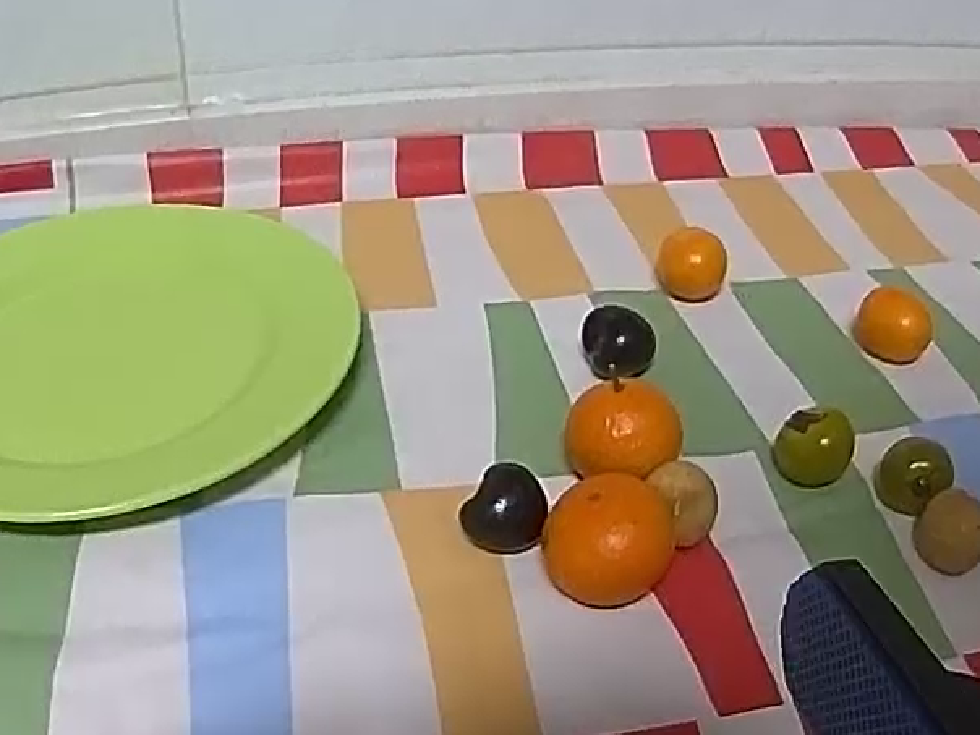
Q: Give me the width of the large orange near (x=613, y=525), please. (Unit: cm) Just the number.
A: 4.1
Q: Which lies at the greater depth: the lime-green plate or the dark fruit near (x=506, y=517)?
A: lime-green plate
